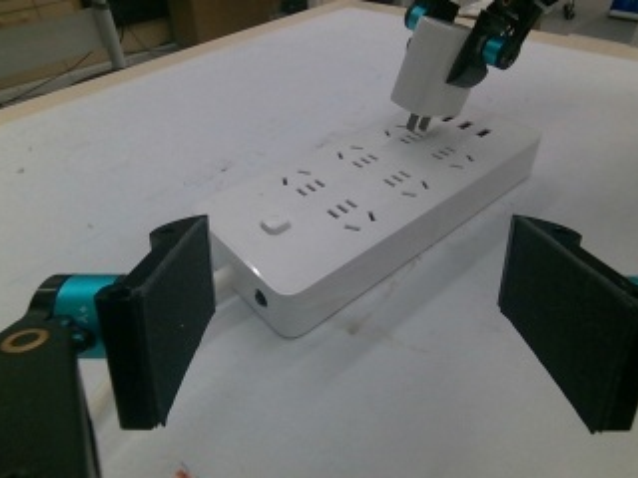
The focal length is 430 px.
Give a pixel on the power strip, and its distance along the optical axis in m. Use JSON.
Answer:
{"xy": [375, 204], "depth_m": 0.227}

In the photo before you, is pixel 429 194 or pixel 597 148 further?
pixel 597 148

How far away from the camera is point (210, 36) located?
8.348 feet

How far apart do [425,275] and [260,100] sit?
0.25 m

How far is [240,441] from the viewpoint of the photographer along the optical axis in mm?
165

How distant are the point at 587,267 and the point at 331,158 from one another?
0.20 m

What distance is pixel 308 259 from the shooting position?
0.645ft

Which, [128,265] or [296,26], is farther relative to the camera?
[296,26]

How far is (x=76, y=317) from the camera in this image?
0.08 meters

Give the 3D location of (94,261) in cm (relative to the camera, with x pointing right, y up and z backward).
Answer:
(-12.5, -1.3, -24.0)

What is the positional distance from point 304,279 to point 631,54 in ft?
1.68

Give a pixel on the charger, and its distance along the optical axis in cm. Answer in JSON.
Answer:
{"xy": [431, 68], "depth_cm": 24.5}

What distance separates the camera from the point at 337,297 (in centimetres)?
20.4

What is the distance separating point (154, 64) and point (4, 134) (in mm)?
196

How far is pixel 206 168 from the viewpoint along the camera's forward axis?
311mm

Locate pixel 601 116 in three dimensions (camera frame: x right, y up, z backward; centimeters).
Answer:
(24.0, 10.5, -36.6)

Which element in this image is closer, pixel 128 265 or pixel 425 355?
pixel 425 355

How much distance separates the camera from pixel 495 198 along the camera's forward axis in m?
0.27

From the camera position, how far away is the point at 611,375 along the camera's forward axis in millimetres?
73
